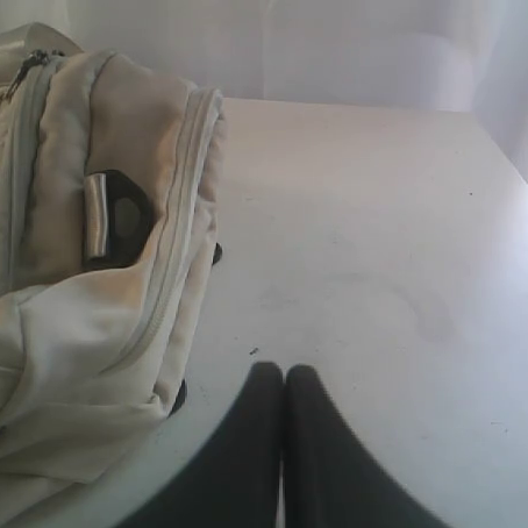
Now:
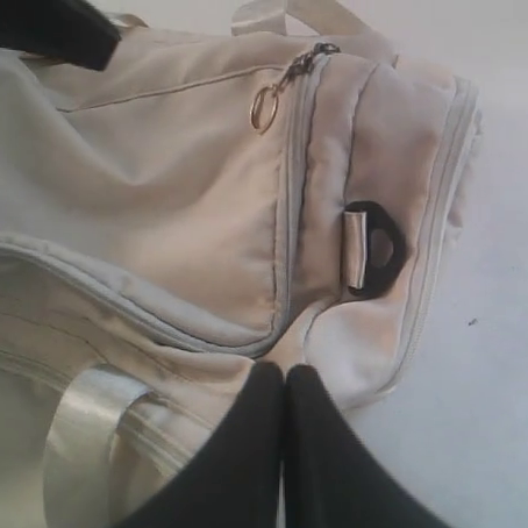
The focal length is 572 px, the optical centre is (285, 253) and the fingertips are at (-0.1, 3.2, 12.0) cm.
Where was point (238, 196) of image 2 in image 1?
out of view
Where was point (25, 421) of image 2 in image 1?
out of view
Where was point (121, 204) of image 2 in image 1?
out of view
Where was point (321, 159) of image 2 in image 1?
[53, 129]
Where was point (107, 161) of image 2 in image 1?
out of view
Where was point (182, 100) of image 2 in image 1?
out of view
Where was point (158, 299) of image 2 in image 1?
out of view
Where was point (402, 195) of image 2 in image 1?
[148, 167]
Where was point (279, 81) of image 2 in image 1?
[12, 84]
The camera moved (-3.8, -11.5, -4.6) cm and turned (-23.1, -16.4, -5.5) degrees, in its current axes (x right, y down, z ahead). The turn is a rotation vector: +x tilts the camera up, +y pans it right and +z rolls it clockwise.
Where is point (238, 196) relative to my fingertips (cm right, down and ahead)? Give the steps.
Match in image 1: out of view, so can't triangulate
Estimated depth ≈ 29.3 cm
Right of the camera = (x - centre x) · depth / focal length = (238 - 285) · 29.3 / 572 = -2.4 cm
Down from the camera = (y - centre y) · depth / focal length = (196 - 253) · 29.3 / 572 = -2.9 cm
From the fingertips = (right, down, depth) - fingertips = (-2.4, -2.9, 29.3) - (-0.1, 3.2, 12.0) = (-2.3, -6.1, 17.3) cm
Would the fingertips close on that exact spot? no
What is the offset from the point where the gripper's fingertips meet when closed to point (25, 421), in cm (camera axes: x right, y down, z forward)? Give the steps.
Match in image 1: out of view, so can't triangulate
Estimated depth ≈ 28.3 cm
Right of the camera ≈ -12.7 cm
Down from the camera ≈ 8.2 cm
From the fingertips = (right, down, depth) - fingertips = (-12.7, 8.2, 28.3) - (-0.1, 3.2, 12.0) = (-12.6, 5.0, 16.3) cm
Would the fingertips close on that exact spot? no
